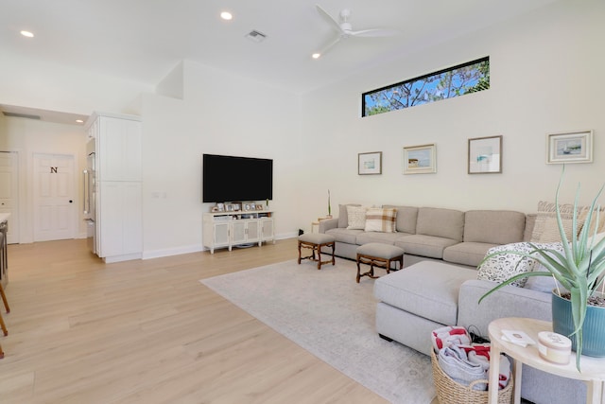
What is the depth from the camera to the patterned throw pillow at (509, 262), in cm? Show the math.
Edges: (479, 265), (533, 265)
Real size across the view ≈ 34.3 cm
Apparent size = 533 - 479 = 54 px
Focal length ≈ 290 px
Distance = focal length × real size / apparent size = 290 × 34.3 / 54 = 184.2 cm
